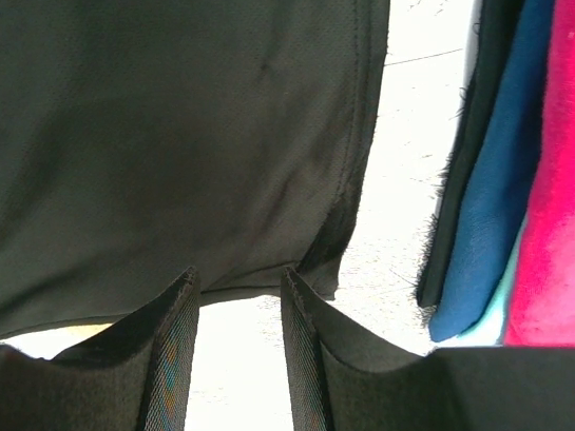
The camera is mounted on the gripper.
Input: What sign is the teal shirt at (501, 302)'s horizontal offset from centre if rightward counts as positive, negative or positive? Format: JSON
Output: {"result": "positive"}
Input: Suppose a robot must pull the blue shirt at (496, 176), not push it, so it ends up further off-centre in the image. Which side of the blue shirt at (496, 176) should the gripper hold, left or right? Format: JSON
Output: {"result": "right"}
Input: With the gripper at the image centre, which of its sides is less likely to bump the teal shirt at (501, 302), right or left? Format: JSON
Output: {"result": "left"}
Input: Which side should I shove the blue shirt at (496, 176) from, left or right, so it slides out of the frame across the more distant side edge? Format: JSON
Output: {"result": "right"}
